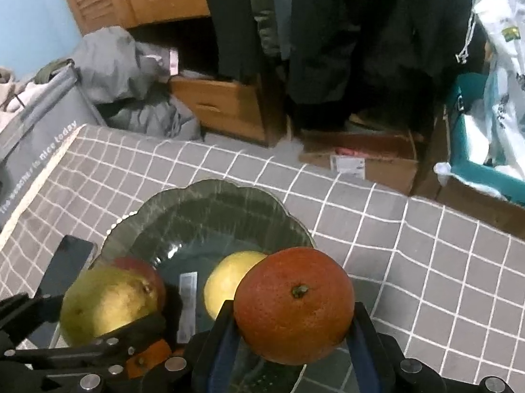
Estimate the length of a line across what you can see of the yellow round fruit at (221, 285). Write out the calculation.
Actual size ≈ 5.7 cm
Edge pixels: (205, 307), (249, 250)
Size in the image = √((249 - 205)² + (307 - 250)²) = 72 px
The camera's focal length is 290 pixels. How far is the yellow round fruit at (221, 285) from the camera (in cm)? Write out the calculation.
Depth = focal length · actual size / size in the image = 290 · 5.7 / 72 = 23.0 cm
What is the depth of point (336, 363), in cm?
21.2
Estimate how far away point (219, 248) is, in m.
0.295
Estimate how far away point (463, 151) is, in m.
0.353
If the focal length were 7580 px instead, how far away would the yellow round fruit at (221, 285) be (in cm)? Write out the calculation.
Depth = focal length · actual size / size in the image = 7580 · 5.7 / 72 = 600.1 cm
